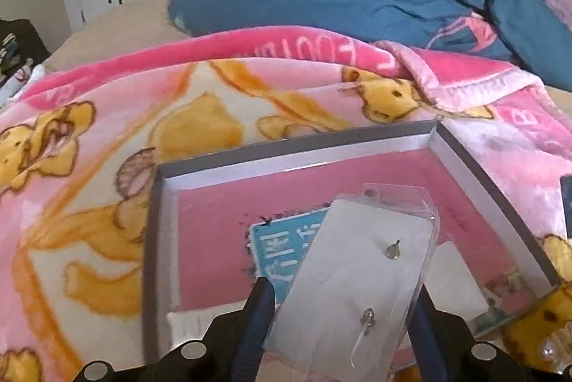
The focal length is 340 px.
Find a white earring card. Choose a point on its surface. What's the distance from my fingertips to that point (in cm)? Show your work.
Where the fingertips would meet: pixel (336, 293), depth: about 13.1 cm
White earring card: pixel (356, 295), depth: about 10.6 cm
Forward = object depth - fingertip depth = 10.6 - 13.1 = -2.5 cm
Right of the fingertips: about 0.7 cm
Down from the fingertips: about -0.6 cm
Distance = sqrt(forward^2 + right^2 + down^2) = sqrt((-2.5)^2 + 0.7^2 + (-0.6)^2) = 2.7 cm
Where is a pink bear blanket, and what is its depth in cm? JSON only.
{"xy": [60, 195], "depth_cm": 30.0}
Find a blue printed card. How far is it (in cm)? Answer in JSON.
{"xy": [282, 244], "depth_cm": 28.0}
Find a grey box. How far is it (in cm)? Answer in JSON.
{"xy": [492, 195], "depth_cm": 30.0}
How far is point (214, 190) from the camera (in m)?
0.322
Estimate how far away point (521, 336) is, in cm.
23.1
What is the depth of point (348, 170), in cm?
34.9
